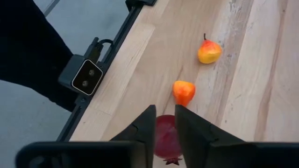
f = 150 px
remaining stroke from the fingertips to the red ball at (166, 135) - 31 millimetres
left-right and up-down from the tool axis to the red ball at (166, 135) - right: 7 millimetres; down: 47 millimetres
